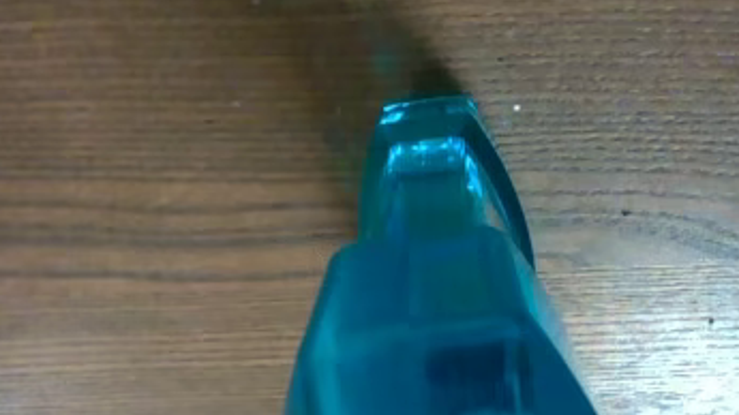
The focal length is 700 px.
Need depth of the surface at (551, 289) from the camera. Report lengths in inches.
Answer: Roughly 7.6 inches from the viewpoint.
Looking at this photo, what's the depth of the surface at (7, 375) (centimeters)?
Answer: 21.8 centimeters.
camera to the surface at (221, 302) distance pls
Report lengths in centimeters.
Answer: It's roughly 20.4 centimeters from the lens.
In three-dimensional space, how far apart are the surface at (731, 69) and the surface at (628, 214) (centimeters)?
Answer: roughly 4.6 centimeters
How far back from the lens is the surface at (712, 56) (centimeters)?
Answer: 16.9 centimeters.
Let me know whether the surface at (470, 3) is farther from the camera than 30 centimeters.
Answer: no
